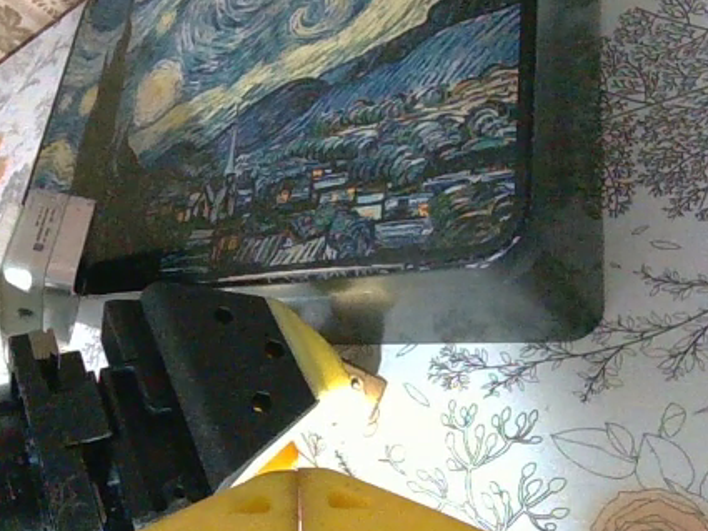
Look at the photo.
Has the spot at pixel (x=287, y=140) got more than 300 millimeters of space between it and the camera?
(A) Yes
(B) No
(B)
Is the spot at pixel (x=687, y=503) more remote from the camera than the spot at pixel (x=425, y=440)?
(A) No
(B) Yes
(A)
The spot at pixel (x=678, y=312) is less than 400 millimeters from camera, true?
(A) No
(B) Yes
(B)
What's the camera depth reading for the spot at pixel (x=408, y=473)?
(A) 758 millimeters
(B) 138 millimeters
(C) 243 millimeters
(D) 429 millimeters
(C)
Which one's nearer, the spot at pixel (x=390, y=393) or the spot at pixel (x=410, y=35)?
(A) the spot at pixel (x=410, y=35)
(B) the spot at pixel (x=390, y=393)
(A)
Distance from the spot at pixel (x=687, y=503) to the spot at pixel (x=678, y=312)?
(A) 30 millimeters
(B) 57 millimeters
(B)
